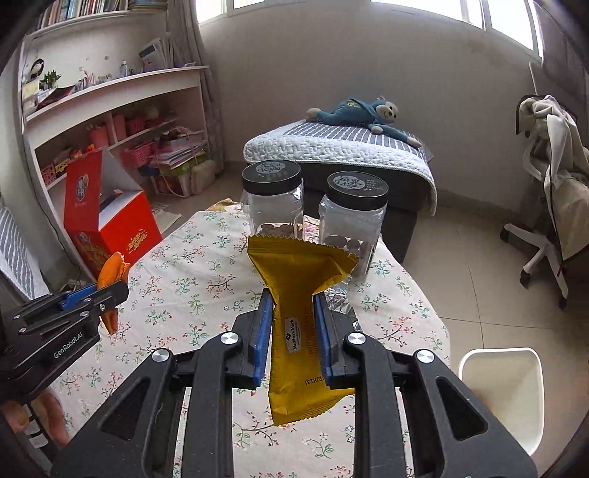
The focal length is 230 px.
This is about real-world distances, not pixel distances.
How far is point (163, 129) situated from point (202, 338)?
134.9 cm

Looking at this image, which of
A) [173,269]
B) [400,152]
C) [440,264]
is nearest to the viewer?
[173,269]

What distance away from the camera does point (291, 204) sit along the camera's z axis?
337 mm

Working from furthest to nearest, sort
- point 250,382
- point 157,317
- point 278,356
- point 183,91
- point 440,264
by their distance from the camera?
point 183,91 > point 440,264 > point 157,317 > point 278,356 > point 250,382

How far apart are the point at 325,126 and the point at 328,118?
0.148 ft

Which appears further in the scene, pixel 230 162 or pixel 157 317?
pixel 230 162

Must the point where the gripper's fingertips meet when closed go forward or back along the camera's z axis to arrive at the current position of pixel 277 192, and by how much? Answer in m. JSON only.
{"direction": "forward", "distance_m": 0.189}

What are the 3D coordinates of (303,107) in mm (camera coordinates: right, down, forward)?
(45, -697, 1049)

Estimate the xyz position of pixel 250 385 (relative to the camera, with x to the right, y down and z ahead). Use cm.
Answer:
(-1.5, 4.9, 6.4)

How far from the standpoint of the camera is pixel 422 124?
34.76 inches

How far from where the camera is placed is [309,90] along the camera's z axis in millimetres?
980

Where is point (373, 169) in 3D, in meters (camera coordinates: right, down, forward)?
(0.199, -0.179, 0.532)

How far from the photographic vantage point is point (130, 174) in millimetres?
1086

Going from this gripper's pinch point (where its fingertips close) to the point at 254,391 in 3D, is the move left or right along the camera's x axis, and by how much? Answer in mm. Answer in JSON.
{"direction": "left", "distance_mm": 51}

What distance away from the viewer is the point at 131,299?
340mm

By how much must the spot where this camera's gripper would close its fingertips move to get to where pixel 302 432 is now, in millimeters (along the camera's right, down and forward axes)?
(8, 186, 64)

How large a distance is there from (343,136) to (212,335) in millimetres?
643

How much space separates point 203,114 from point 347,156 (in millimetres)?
1015

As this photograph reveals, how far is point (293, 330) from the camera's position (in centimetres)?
11.1

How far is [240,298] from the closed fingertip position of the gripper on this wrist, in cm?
25.0

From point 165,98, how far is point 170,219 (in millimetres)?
795

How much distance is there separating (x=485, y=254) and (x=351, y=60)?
1102 millimetres

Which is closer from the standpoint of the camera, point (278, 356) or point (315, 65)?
point (278, 356)

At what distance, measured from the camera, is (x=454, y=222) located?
953mm

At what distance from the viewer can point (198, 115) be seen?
1117 mm

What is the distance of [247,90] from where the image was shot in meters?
1.064

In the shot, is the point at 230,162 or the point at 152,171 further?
the point at 230,162
